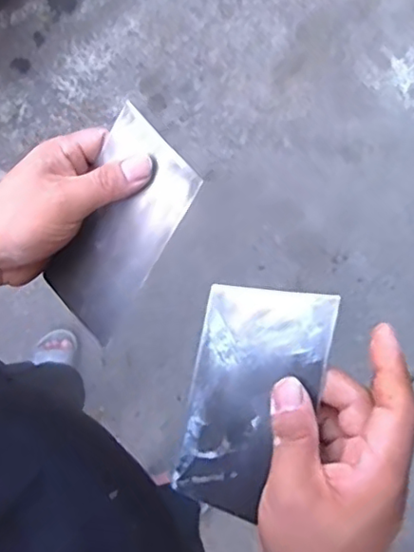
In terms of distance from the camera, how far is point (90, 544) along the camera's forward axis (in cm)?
32.7

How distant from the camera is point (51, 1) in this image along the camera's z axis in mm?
1524

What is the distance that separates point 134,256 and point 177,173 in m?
0.059

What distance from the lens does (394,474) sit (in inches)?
12.93

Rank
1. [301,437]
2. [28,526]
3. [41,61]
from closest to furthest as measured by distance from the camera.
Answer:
[28,526] < [301,437] < [41,61]

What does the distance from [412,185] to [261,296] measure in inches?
50.17

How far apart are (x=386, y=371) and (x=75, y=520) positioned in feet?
0.596

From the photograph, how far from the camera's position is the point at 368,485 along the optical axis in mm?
328

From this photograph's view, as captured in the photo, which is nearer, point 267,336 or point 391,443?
point 391,443

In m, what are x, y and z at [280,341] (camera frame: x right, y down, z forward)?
(0.041, 0.036, 0.370)

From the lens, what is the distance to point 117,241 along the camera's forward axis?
37.0 centimetres

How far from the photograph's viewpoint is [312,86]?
1.564 m

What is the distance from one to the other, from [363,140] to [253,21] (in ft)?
1.456

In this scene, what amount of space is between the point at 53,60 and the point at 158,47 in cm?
29.2

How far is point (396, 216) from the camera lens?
151.6 cm

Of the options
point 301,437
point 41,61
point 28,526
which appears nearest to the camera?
point 28,526

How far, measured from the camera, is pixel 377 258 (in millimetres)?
1508

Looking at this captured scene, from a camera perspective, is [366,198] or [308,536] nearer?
[308,536]

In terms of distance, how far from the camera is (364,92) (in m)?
1.569

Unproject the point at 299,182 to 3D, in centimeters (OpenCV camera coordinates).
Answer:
(22.7, -23.8, 150.0)

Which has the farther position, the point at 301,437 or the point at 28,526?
the point at 301,437

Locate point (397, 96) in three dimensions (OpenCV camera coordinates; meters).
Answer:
(0.496, -0.476, 1.573)

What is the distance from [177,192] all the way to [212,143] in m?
1.166
